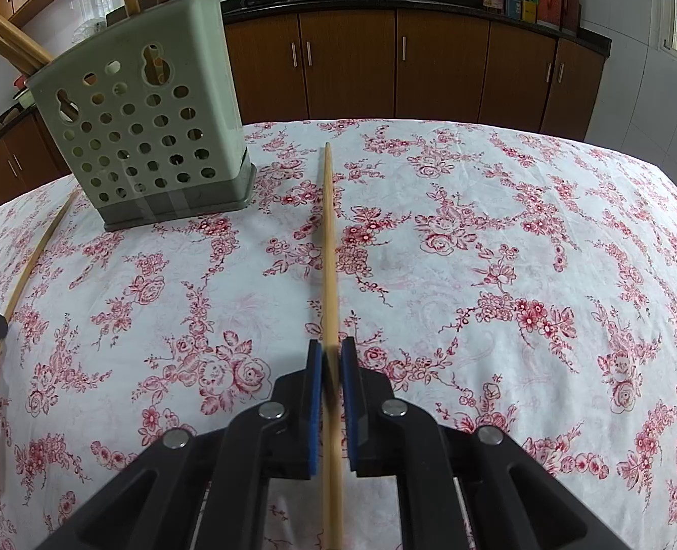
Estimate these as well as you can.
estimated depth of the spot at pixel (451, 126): 276 mm.
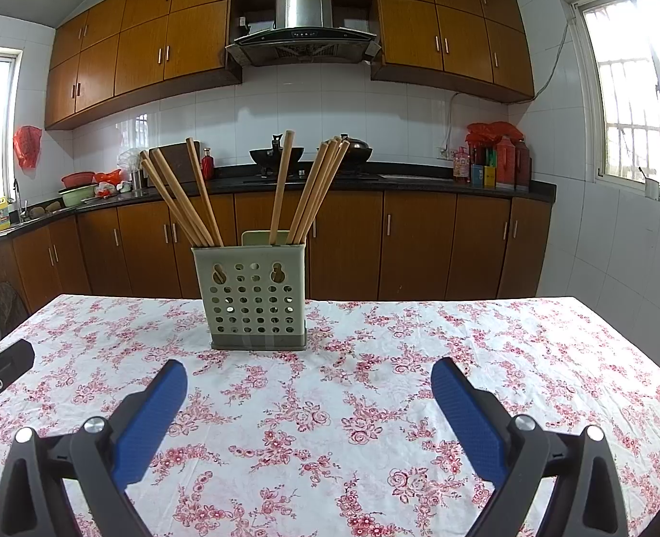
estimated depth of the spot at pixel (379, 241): 1505 mm.
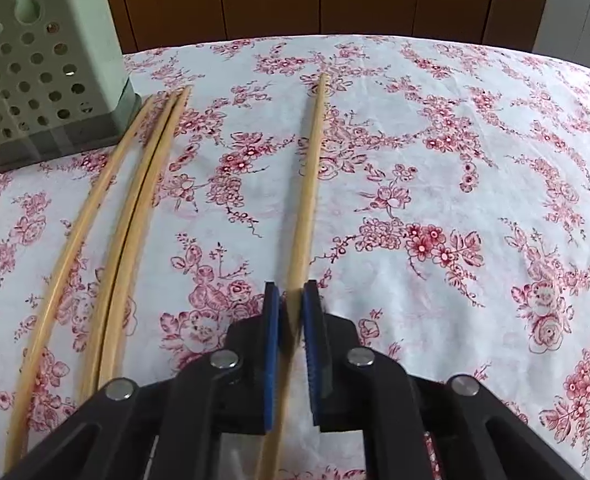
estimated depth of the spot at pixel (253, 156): 179 mm.
